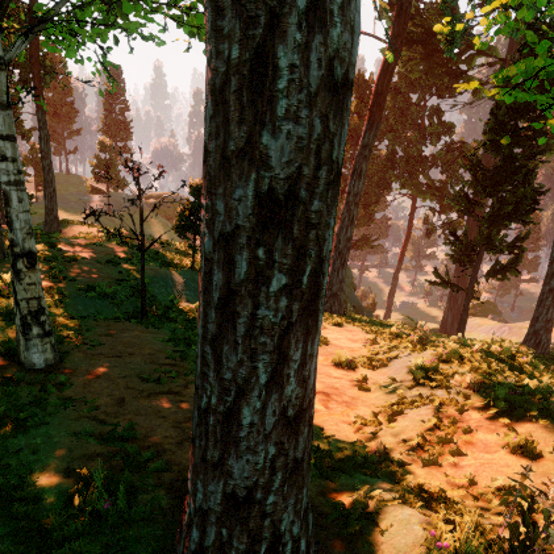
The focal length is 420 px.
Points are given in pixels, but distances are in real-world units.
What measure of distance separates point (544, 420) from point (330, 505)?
401cm

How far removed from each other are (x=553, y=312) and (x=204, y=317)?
22115 mm

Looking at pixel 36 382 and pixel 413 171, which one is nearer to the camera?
pixel 36 382

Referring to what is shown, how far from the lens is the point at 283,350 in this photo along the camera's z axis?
281cm

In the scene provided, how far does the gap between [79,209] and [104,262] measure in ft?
132

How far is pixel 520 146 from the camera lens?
76.3ft

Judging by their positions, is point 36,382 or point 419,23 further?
point 419,23

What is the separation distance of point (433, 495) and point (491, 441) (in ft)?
6.75

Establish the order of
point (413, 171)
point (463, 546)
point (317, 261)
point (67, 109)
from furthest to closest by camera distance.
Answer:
point (67, 109)
point (413, 171)
point (463, 546)
point (317, 261)

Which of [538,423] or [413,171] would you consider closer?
[538,423]

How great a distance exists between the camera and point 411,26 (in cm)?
3313

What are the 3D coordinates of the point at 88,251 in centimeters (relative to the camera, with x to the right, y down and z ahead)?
(-707, -83, 1609)

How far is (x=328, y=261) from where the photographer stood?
2943 mm

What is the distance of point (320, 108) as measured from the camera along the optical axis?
8.33ft

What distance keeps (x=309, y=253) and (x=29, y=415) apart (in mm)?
5559

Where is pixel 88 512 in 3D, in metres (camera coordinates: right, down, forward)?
(-1.96, 2.46, 4.10)

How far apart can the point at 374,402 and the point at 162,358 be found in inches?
180

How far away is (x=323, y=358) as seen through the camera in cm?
1073

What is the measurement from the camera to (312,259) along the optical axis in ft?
9.05

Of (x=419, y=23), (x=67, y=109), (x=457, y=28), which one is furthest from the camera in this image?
(x=67, y=109)

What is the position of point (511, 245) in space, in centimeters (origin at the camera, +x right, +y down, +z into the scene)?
(1304, -160, 2385)

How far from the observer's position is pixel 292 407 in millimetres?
2941

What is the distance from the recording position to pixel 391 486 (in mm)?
4918
